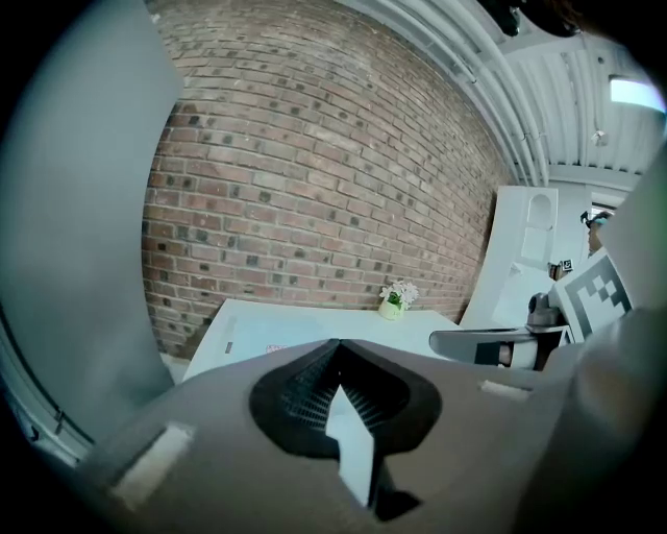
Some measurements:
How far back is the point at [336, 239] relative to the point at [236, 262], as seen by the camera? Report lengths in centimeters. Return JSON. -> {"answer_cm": 10.8}
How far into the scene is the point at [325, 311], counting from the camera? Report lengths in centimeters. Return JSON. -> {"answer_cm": 66.5}
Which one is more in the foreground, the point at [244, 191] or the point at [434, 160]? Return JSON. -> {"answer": "point at [244, 191]"}
